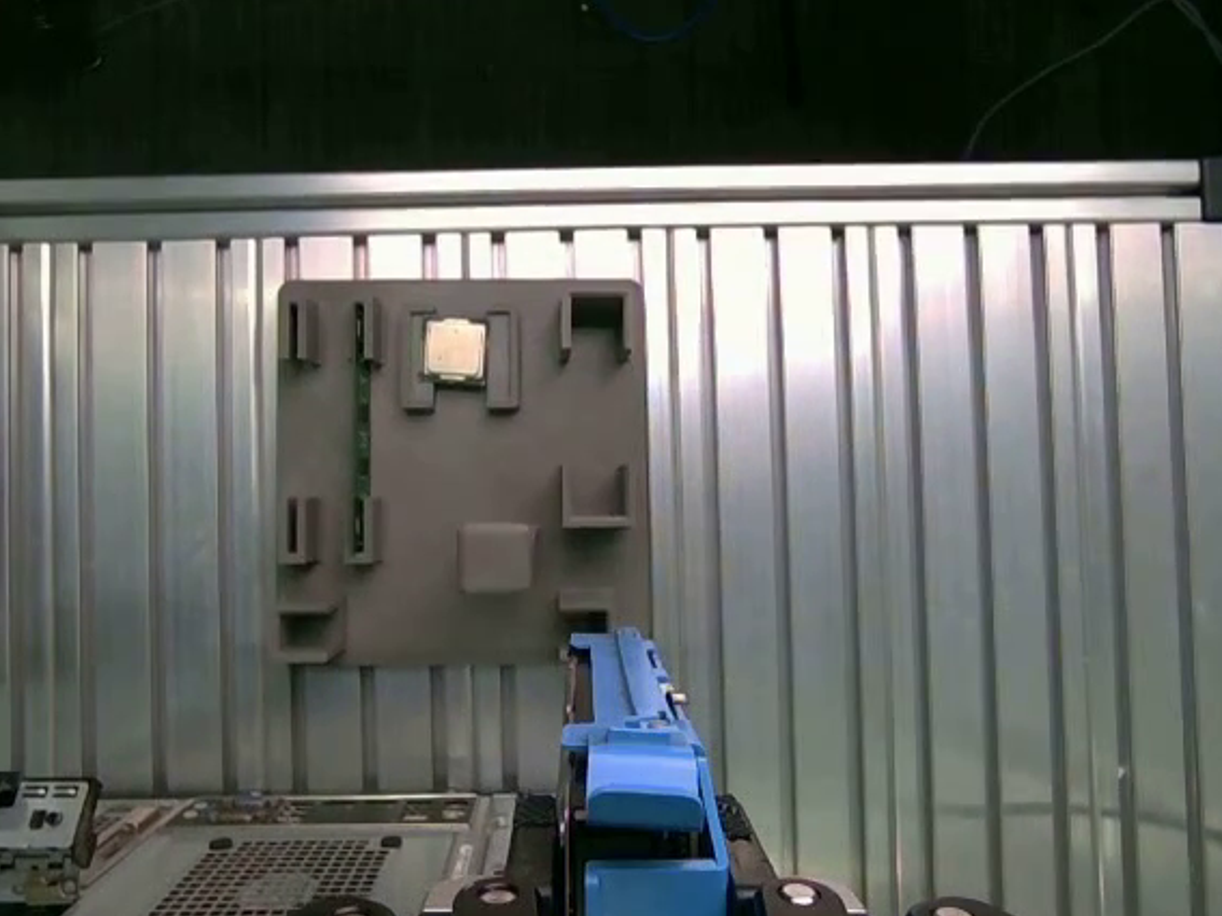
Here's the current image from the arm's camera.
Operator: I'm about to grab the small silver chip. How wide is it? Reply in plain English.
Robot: A grasp on the small silver chip requires a jaw opening of about 3.3 cm.
